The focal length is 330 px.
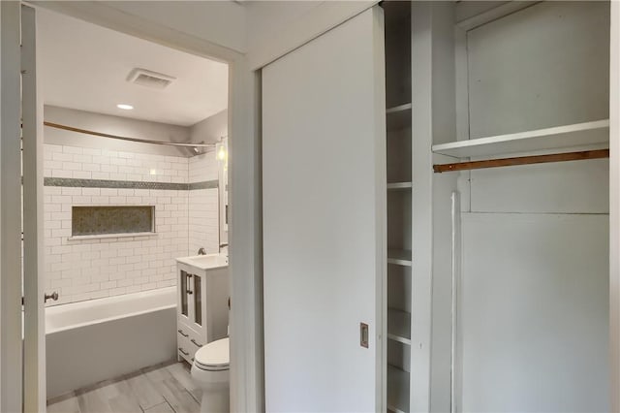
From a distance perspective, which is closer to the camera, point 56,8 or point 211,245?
point 56,8

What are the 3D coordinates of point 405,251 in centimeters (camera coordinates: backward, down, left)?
(-155, 21, -44)

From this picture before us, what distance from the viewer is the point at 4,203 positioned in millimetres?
1111

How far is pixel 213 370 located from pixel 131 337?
127cm

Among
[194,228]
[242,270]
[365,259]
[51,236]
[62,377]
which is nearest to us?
[365,259]

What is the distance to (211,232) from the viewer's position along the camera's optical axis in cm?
378

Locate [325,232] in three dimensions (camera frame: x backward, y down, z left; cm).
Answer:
(-133, 10, -6)

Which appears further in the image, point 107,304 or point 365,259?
point 107,304

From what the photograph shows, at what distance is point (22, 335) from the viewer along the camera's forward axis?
3.85 ft

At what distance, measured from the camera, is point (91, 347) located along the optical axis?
2789mm

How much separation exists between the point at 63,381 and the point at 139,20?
2.78 metres

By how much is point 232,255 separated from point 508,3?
161 cm

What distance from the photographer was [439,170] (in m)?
1.23

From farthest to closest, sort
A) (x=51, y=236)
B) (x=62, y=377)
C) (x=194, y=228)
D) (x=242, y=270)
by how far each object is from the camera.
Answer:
(x=194, y=228) > (x=51, y=236) > (x=62, y=377) > (x=242, y=270)

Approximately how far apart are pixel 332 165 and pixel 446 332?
0.80 metres

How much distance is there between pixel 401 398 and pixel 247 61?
5.74 feet

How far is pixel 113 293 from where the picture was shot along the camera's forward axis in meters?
3.67

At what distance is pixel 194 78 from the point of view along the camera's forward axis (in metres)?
2.66

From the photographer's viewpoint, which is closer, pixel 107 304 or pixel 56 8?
pixel 56 8

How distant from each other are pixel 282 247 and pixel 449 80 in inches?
39.6

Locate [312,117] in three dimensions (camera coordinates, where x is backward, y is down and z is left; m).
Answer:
(-1.38, -0.37, -0.01)

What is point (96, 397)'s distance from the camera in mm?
2594

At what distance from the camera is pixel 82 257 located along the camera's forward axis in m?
3.50
